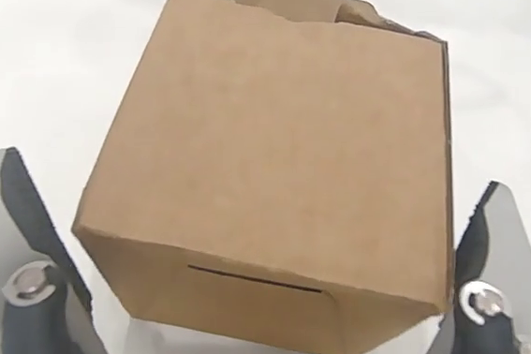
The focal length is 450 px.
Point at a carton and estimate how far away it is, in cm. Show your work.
Position in the image: (273, 156)
Edges: (115, 117), (452, 224)
Apparent size = √((452 - 115)² + (224 - 117)²) = 354 px
Physical size ≈ 8.0 cm
Depth = focal length × physical size / apparent size = 450 × 8.0 / 354 = 10.2 cm
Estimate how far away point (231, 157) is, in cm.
10.0
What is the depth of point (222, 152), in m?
0.100
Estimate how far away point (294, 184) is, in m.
0.097
